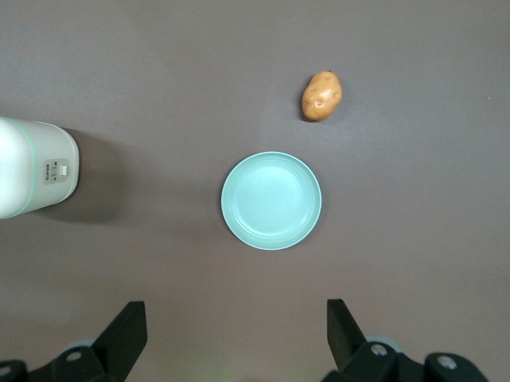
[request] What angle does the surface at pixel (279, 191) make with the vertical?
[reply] about 90°
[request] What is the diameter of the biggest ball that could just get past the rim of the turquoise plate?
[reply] about 18.4 cm
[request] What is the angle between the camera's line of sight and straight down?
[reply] about 8°
